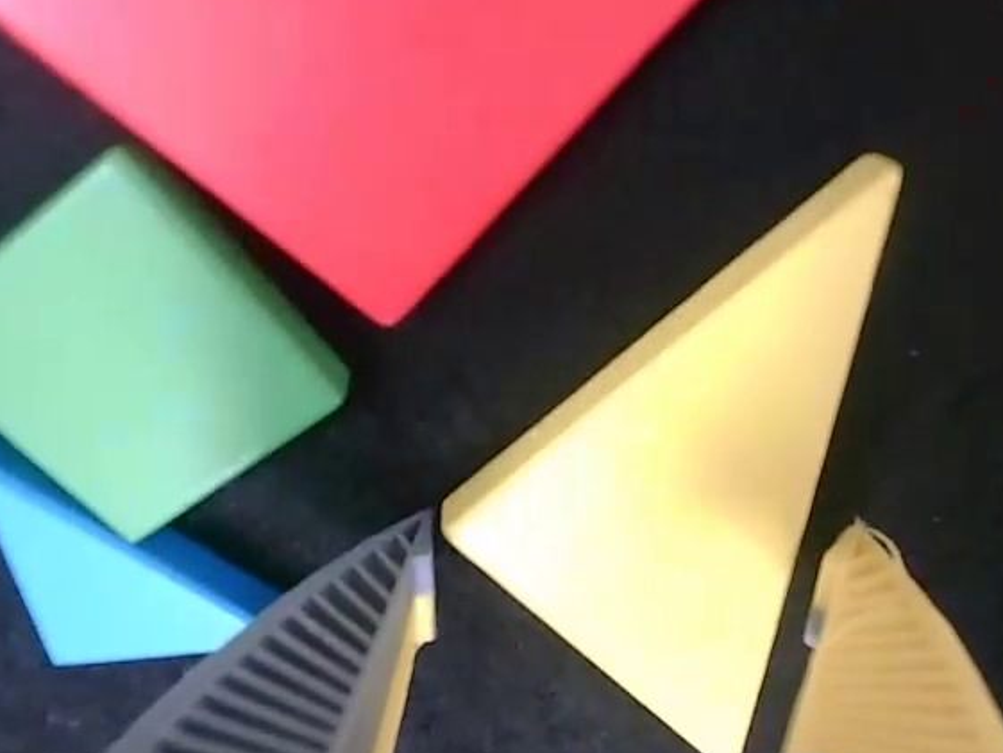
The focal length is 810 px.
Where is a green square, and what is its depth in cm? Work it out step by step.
Position in the image: (117, 338)
Edge pixels: (14, 230), (234, 475)
Size in the image = √((234 − 14)² + (475 − 230)²) = 329 px
Actual size ≈ 3.7 cm
Depth = focal length × actual size ÷ size in the image = 810 × 3.7 ÷ 329 = 9.1 cm
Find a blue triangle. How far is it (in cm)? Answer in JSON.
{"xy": [104, 598], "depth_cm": 10.6}
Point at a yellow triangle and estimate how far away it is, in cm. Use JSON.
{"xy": [640, 517], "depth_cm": 11.7}
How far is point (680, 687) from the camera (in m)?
0.133
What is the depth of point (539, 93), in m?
0.089
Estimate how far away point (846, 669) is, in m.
0.093
